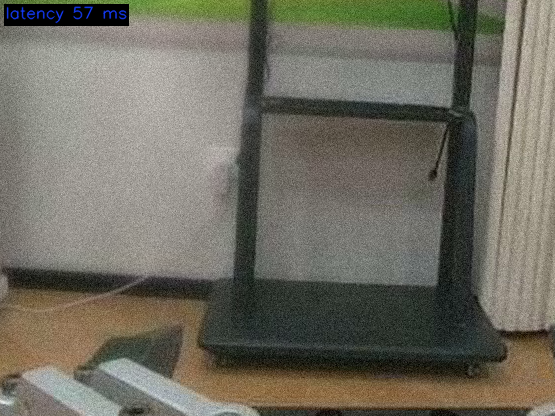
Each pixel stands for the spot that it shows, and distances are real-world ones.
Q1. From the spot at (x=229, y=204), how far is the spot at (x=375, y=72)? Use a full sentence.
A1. The straight-line distance between the spot at (x=229, y=204) and the spot at (x=375, y=72) is 0.53 meters.

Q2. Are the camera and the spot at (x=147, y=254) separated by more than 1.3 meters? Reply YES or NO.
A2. YES.

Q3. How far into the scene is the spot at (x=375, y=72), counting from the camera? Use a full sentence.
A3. The z-distance from the camera to the spot at (x=375, y=72) is 2.01 meters.

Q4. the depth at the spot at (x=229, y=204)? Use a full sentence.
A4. The distance from the camera to the spot at (x=229, y=204) is 2.12 meters.

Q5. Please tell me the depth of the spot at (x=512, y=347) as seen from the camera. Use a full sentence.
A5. Measured from the camera, the spot at (x=512, y=347) is 1.95 meters away.

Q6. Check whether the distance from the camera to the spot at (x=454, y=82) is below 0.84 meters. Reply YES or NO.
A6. NO.

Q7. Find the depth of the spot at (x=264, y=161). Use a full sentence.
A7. The camera sees the spot at (x=264, y=161) at a depth of 2.09 meters.

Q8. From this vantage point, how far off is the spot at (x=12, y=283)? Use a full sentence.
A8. From the lens, the spot at (x=12, y=283) is about 2.21 meters away.

